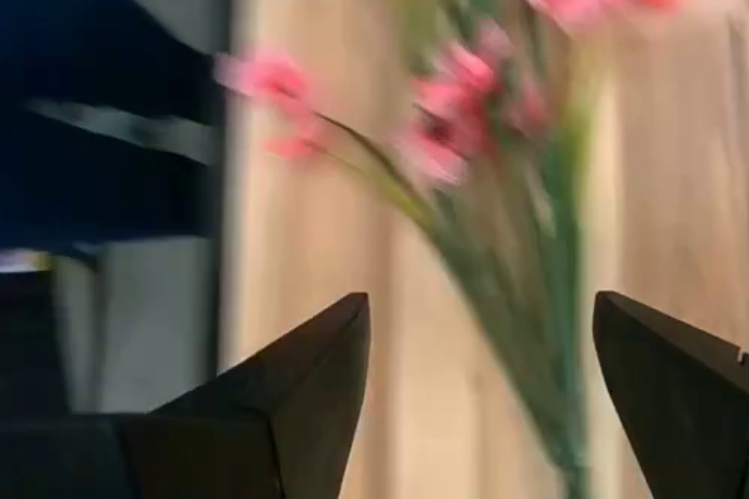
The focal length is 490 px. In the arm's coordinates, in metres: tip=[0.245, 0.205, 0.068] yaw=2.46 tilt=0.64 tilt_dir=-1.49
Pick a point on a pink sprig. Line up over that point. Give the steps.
Pink sprig: at (454, 105)
Where the gripper would land: (565, 297)
Gap right in the image ≈ -0.040 m
Gap up in the image ≈ 0.073 m
Image right, in the arm's axes = (cos(yaw), sin(yaw)) = (cos(2.46), sin(2.46)) = (-0.777, 0.630)
Image up, in the arm's axes = (-sin(yaw), cos(yaw)) = (-0.630, -0.777)
Move = gap right × image right + gap up × image up = -0.040 × (-0.777, 0.630) + 0.073 × (-0.630, -0.777) = (-0.015, -0.082) m
New position = tip + move = (0.245, 0.205) + (-0.015, -0.082) = (0.230, 0.123) m
Distance to move = √((-0.015)² + (-0.082)²) = 0.083 m
Lined up before the move (within 0.02 m)? 0.083 ≥ 0.02, so no
